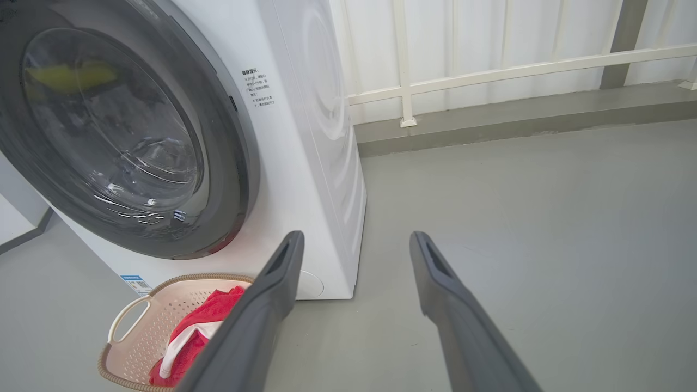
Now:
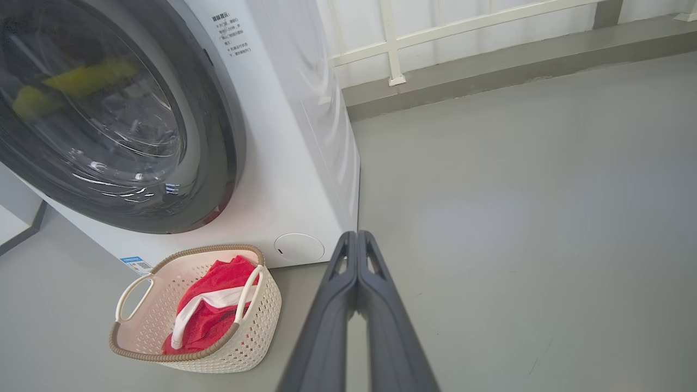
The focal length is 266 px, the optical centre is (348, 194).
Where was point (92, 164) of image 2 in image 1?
[110, 186]
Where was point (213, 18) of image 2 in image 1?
[243, 72]
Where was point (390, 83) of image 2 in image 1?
[401, 124]
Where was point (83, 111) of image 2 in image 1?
[109, 135]
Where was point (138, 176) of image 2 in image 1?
[151, 201]
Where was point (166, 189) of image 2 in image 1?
[175, 215]
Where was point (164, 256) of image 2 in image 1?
[164, 279]
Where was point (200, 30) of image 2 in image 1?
[229, 80]
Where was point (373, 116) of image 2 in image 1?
[382, 154]
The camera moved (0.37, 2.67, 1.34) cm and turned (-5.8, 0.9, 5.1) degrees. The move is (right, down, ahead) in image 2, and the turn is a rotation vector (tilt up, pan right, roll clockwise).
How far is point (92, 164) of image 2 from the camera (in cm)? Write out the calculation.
Same point in image 1: (110, 186)
Lens distortion: too large to triangulate
Depth by eye ~ 44.7 cm
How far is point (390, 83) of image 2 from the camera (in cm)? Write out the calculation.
Same point in image 1: (401, 124)
Lens distortion: small
Without the rotation = (401, 124) rotated by (5.8, -0.9, -5.1) degrees = (391, 90)
Disparity in y = 90 - 83 = 7 px, too small to triangulate
Depth by eye ~ 105.0 cm
